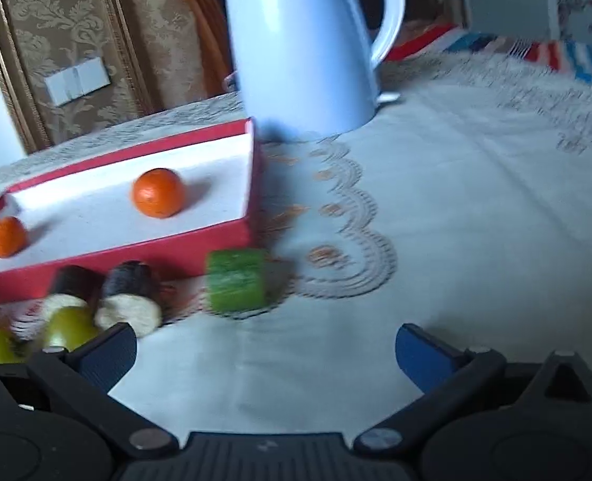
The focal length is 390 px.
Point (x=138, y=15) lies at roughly 103 cm from the camera.
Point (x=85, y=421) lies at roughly 6 cm from the camera.
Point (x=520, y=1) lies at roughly 248 cm from the camera.
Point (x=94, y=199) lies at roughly 37 cm from the camera.
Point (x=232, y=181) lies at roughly 33 cm from the camera.
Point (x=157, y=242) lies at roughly 22 cm from the camera.
